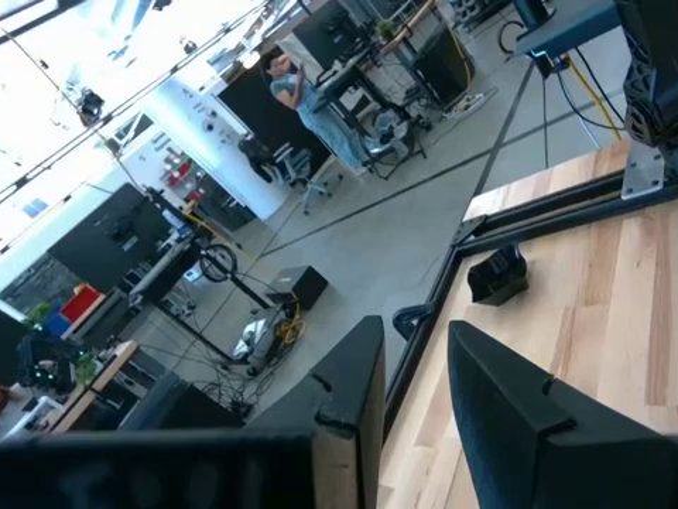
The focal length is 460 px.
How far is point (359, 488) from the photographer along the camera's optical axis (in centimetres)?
6.6

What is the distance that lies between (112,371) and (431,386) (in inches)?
92.27

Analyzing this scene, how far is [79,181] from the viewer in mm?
4269

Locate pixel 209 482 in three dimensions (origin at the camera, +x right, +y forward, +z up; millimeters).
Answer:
(-10, 37, -18)

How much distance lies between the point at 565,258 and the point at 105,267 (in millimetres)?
2800

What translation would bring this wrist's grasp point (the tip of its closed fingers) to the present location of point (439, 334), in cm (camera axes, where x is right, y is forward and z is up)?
(13.3, 56.8, -10.0)

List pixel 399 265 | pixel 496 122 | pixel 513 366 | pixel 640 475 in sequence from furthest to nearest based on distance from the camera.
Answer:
pixel 496 122, pixel 399 265, pixel 513 366, pixel 640 475

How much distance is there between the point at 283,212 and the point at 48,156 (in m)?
2.370

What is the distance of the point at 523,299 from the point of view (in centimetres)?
59.6

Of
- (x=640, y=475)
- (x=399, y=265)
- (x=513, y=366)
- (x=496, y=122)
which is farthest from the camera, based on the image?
(x=496, y=122)

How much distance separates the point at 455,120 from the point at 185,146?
2.840 metres

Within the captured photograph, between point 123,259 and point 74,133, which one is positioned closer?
point 123,259

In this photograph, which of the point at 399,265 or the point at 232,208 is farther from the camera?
the point at 232,208

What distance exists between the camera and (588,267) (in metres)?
0.548

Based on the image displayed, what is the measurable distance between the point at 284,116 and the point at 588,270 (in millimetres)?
4894

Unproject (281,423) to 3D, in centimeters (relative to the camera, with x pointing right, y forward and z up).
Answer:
(-0.7, 6.1, -2.2)

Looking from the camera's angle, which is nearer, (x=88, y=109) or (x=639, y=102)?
(x=639, y=102)

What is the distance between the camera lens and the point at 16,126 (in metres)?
3.973

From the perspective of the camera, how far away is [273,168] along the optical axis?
5.172m

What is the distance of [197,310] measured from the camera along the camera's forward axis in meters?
4.126

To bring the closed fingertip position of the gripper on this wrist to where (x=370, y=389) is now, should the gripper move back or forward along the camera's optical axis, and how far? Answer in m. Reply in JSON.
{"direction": "back", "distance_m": 0.035}

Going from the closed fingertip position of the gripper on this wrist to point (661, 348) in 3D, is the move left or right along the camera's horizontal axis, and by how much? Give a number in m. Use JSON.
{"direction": "right", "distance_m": 0.288}

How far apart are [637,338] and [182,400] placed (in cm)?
255.7

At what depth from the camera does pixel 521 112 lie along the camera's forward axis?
124.29 inches

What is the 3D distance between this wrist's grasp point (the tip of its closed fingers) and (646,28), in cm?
46.3

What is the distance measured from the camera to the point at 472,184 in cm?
292.3

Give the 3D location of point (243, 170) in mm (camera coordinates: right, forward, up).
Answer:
(-1057, 5247, 943)
